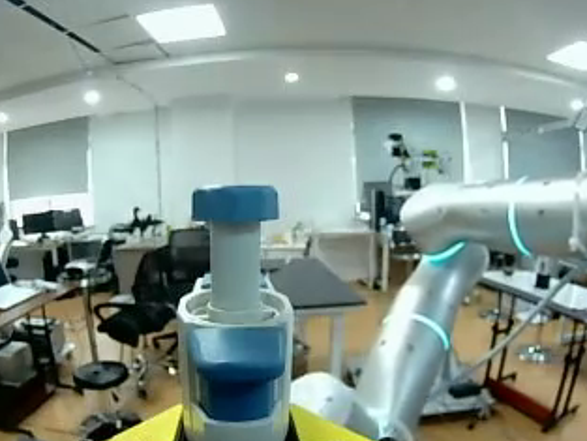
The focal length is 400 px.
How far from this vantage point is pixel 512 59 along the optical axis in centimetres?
341.4

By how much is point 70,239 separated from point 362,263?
396.3 cm

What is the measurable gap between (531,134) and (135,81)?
18.148 ft

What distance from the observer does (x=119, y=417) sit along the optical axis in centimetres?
187.5

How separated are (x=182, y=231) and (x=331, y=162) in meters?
2.585

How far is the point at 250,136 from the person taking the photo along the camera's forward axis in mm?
5161

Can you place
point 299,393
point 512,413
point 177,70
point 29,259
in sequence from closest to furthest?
point 299,393
point 512,413
point 177,70
point 29,259

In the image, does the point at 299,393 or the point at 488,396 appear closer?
the point at 299,393

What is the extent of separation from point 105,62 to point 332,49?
7.218 feet

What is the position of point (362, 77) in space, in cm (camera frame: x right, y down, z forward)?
(83.1, -163.9, 435.7)

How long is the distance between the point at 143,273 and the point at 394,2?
2592 mm

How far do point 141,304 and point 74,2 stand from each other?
2.085m

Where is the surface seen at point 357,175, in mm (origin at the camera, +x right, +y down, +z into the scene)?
(868, -611, 5339)

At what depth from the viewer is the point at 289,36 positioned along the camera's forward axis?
130.36 inches

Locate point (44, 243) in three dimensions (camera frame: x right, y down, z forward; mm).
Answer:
(-3445, 255, 4766)

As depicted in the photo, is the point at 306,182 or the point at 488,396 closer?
the point at 488,396

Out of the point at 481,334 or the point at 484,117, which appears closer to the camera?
the point at 481,334

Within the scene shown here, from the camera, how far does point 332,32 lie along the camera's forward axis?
10.611 feet

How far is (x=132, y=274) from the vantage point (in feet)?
12.638

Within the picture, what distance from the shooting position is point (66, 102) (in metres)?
4.123

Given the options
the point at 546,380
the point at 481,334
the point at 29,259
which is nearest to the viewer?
the point at 546,380

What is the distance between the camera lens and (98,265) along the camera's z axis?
93.04 inches

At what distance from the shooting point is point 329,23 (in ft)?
9.919
